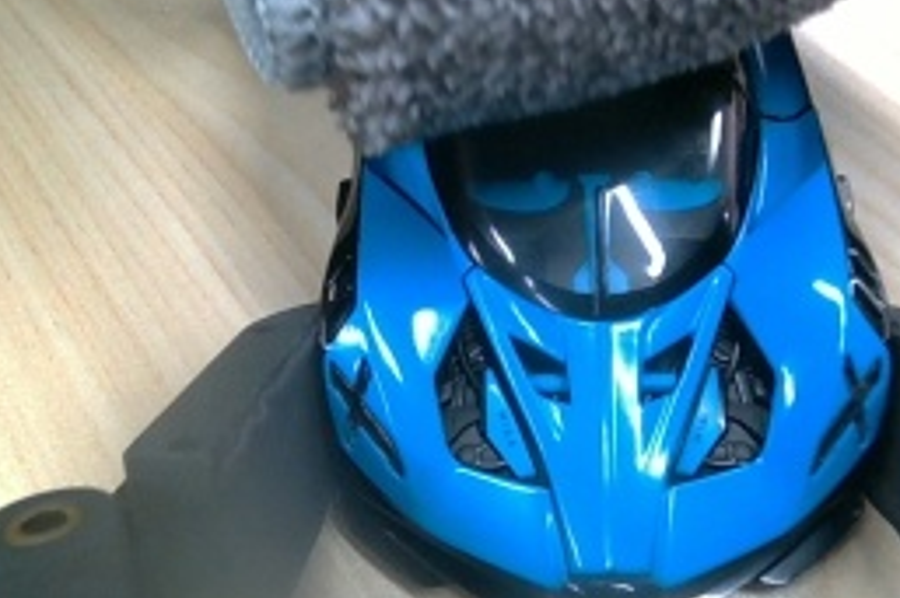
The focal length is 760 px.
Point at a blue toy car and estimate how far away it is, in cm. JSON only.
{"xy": [607, 354], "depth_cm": 7.6}
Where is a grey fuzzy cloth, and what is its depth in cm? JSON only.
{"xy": [474, 5], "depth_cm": 7.0}
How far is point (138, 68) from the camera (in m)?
0.145
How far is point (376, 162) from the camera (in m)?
0.085
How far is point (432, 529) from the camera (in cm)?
7.4
